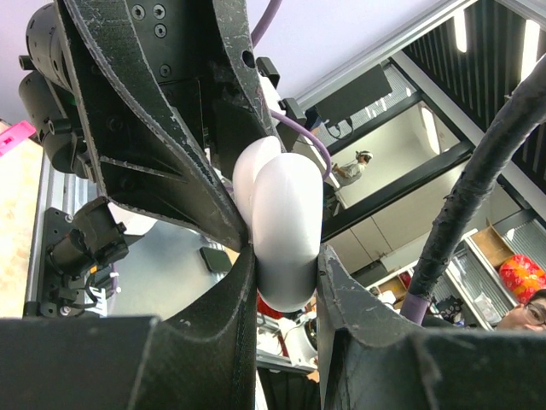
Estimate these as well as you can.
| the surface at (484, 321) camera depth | 305 centimetres. |
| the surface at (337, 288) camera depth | 10 centimetres. |
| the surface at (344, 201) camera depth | 431 centimetres. |
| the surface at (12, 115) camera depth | 69 centimetres. |
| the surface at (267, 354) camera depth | 97 centimetres. |
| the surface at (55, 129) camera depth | 27 centimetres. |
